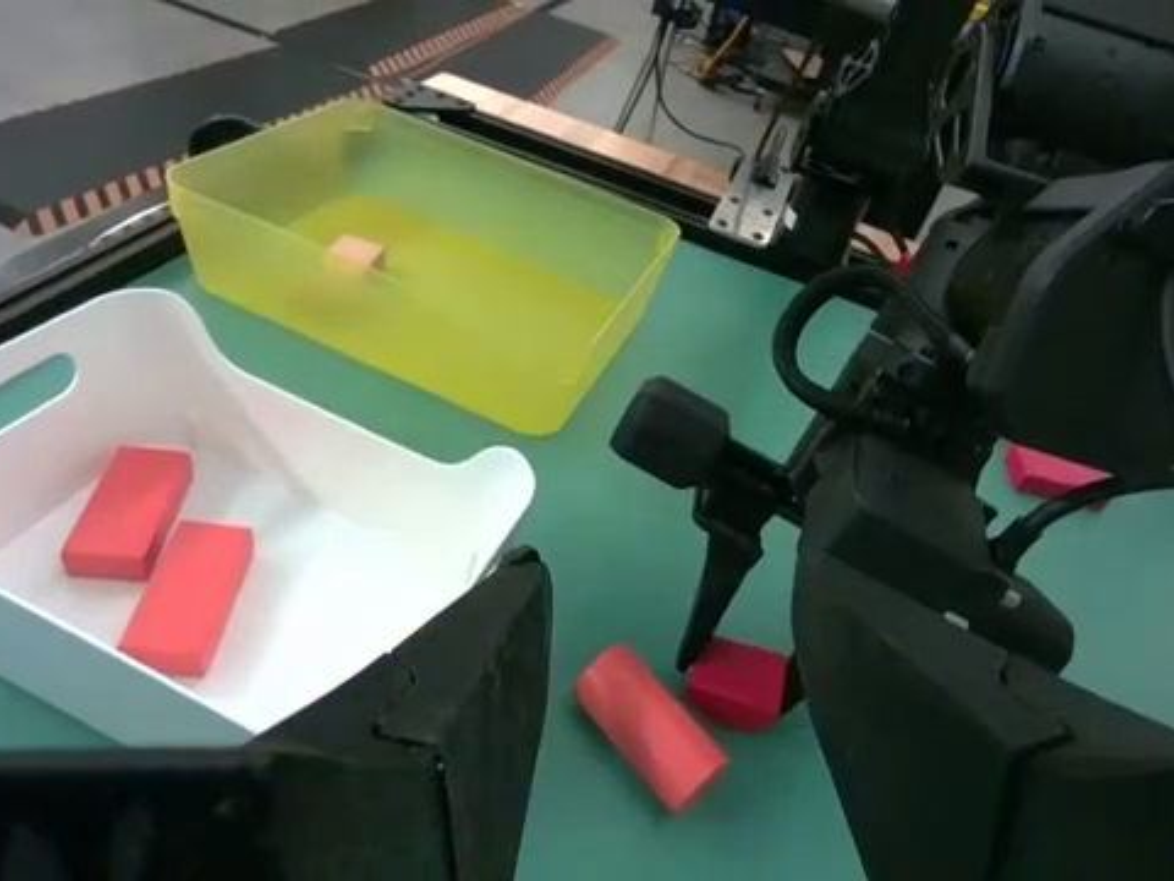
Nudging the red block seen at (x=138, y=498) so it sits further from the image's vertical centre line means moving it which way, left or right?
left
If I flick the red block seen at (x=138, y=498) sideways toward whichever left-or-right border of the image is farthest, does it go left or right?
right
